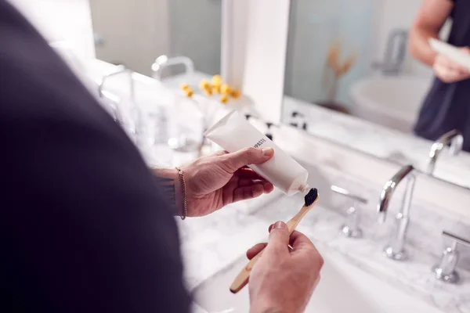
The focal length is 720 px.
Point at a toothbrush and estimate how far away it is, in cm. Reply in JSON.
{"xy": [291, 228], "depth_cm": 97.1}
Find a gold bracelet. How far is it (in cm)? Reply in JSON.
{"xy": [183, 193], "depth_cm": 104.4}
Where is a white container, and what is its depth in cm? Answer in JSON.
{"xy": [253, 138], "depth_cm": 104.0}
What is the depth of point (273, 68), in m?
1.410
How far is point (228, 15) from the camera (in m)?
1.449
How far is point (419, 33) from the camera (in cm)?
118.1
